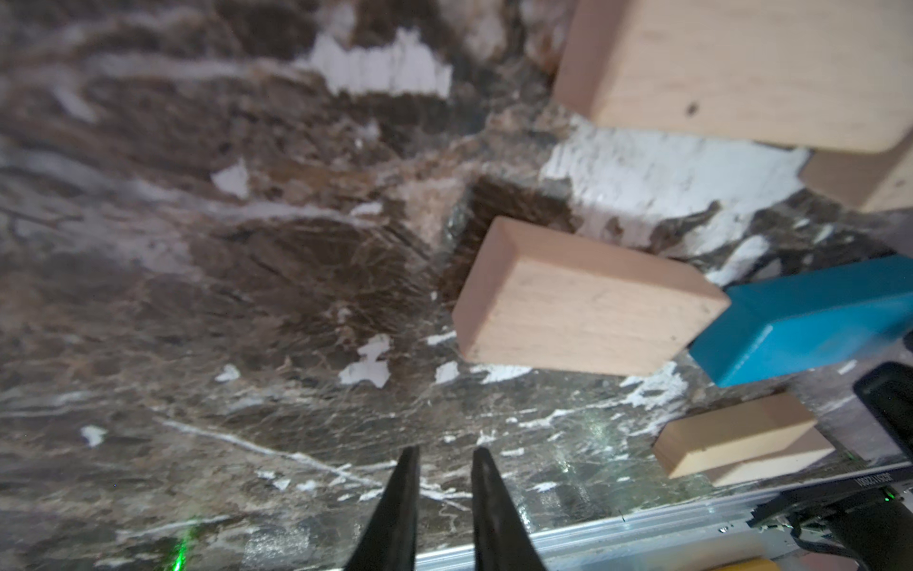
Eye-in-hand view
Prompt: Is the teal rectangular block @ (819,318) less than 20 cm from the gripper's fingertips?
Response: yes

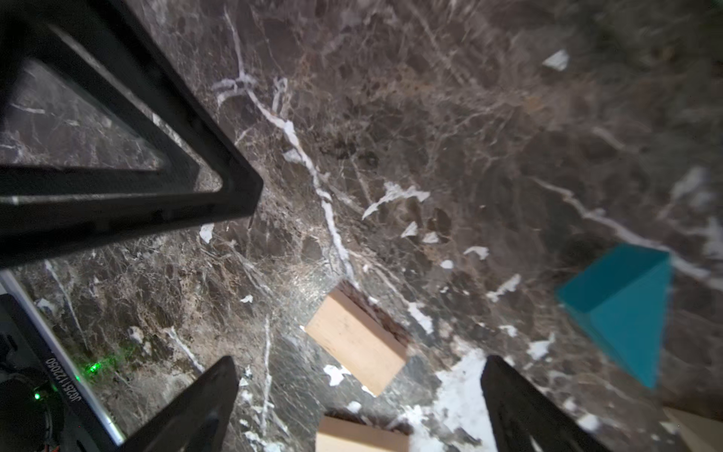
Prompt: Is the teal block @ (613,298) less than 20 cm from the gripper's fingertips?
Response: yes

